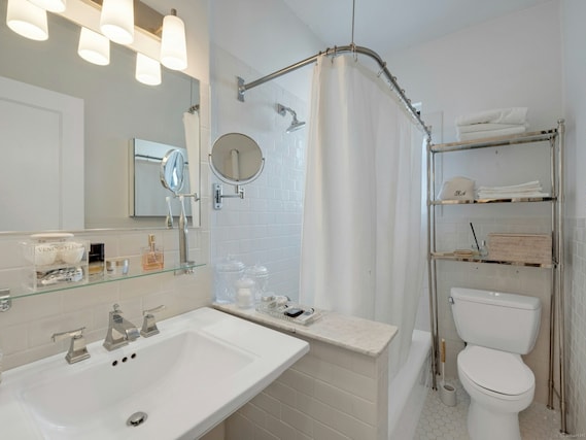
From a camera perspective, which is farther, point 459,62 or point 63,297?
point 459,62

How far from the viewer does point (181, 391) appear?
2.76 feet

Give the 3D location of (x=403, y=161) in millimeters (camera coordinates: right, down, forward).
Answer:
(690, -369, 1657)

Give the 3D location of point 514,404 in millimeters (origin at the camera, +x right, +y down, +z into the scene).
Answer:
(1106, 921, 1331)

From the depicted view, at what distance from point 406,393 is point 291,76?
2.14m

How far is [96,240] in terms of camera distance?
2.96ft

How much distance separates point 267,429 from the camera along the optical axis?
1.14m

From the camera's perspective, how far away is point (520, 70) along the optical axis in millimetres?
1896

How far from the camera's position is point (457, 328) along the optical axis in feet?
6.18

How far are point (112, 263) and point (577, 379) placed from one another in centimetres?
236

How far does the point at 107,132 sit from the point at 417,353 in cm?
218

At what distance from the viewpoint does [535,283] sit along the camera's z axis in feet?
5.98

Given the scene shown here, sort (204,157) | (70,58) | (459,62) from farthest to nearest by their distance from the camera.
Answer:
(459,62) → (204,157) → (70,58)

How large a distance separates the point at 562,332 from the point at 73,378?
2.54 meters

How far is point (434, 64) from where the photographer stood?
7.15 feet

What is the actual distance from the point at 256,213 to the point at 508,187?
1655mm

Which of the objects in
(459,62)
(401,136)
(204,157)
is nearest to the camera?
(204,157)

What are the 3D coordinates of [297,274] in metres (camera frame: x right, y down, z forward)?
(0.03, 0.42, 2.04)

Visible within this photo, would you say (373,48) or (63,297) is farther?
(373,48)

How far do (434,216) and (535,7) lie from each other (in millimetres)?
1568

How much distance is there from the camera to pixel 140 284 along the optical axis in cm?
102

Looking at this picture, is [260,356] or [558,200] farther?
[558,200]

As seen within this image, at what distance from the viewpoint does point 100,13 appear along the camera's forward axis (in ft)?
3.02
